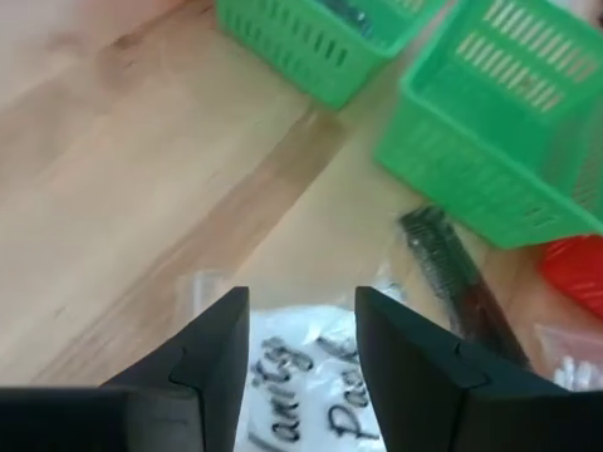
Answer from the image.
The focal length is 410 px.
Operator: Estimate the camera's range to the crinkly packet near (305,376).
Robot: About 137 mm.
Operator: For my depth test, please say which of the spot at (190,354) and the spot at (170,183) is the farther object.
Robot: The spot at (170,183).
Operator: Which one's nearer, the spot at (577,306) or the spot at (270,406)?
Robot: The spot at (270,406).
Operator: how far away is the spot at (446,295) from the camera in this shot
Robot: About 207 mm.
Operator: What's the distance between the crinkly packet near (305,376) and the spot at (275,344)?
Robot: About 15 mm.
